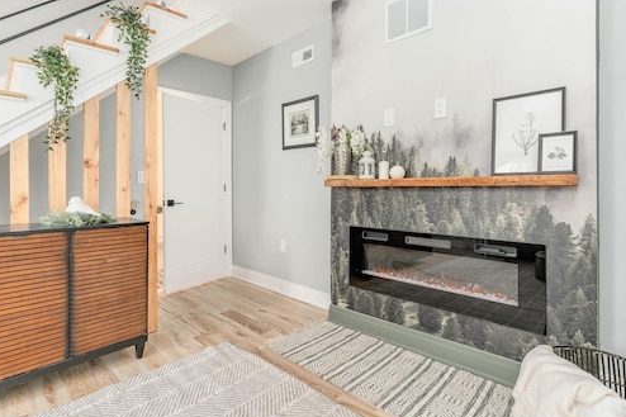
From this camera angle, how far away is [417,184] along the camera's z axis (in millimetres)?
2267

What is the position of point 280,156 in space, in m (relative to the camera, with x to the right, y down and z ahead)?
(-0.34, -0.58, 3.76)

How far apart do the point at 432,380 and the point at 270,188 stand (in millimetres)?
2522

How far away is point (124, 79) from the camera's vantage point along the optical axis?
2611 millimetres

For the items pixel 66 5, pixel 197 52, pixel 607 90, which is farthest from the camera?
pixel 197 52

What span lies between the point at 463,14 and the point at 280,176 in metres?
2.31

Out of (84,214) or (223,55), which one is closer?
(84,214)

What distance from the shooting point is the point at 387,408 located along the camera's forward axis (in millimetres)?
1840

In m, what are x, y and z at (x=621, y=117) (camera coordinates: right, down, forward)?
(1.58, -0.47, 1.64)

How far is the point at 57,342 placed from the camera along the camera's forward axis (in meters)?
2.10

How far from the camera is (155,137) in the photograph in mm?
2789

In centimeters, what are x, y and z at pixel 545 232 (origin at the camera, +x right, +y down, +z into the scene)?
(126, 13, 181)

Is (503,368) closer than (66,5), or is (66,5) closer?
(503,368)

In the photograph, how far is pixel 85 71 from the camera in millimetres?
2430

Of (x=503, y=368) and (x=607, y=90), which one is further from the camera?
(x=503, y=368)

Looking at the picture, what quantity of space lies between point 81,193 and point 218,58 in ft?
6.88

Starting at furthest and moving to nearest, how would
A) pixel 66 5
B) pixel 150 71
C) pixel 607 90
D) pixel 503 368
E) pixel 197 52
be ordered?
pixel 197 52, pixel 66 5, pixel 150 71, pixel 503 368, pixel 607 90

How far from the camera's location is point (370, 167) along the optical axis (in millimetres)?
2604

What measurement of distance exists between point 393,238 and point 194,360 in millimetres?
1603

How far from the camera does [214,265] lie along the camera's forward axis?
435cm

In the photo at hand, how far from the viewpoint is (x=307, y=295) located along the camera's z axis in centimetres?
352

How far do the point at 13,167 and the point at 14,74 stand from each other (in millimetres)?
623

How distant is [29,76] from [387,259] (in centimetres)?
273
